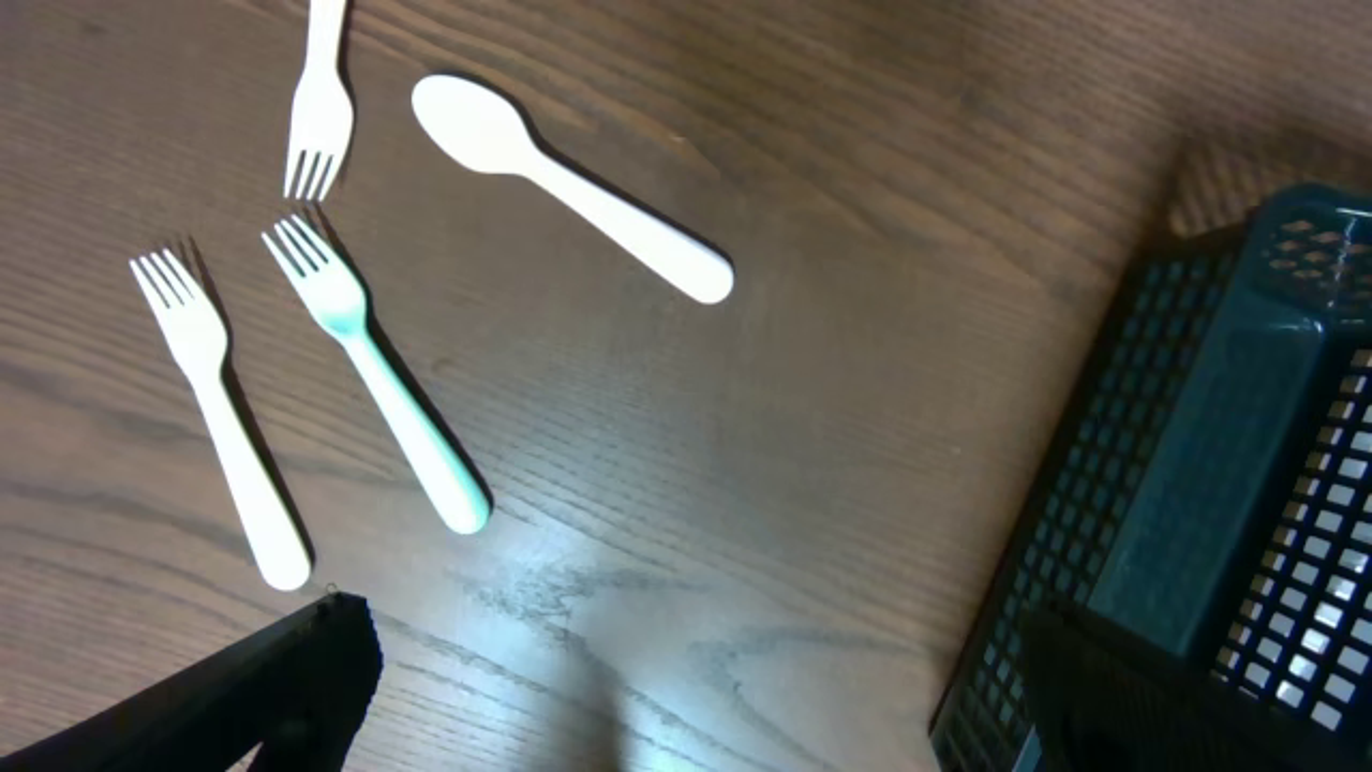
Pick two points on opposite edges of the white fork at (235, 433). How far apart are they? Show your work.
Actual span ~ 16.5 cm
Opposite edges: (159, 253), (300, 585)
Span in the image = sqrt((300 - 159)**2 + (585 - 253)**2) = 361 px
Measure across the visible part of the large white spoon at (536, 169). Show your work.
Actual span ~ 16.3 cm
Opposite edges: (417, 83), (717, 301)
Span in the image = sqrt((717 - 417)**2 + (301 - 83)**2) = 371 px
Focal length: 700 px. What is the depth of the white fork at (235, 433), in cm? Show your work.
Depth = focal length * actual span / span in the image = 700 * 16.5 / 361 = 32.0 cm
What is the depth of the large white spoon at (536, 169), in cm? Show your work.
Depth = focal length * actual span / span in the image = 700 * 16.3 / 371 = 30.8 cm
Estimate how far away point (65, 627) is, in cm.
33.0
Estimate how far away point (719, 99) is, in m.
0.311
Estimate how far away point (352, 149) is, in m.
0.310
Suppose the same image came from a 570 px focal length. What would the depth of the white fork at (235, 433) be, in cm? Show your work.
Depth = focal length * actual span / span in the image = 570 * 16.5 / 361 = 26.1 cm
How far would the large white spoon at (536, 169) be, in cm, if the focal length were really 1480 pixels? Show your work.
Depth = focal length * actual span / span in the image = 1480 * 16.3 / 371 = 65.0 cm
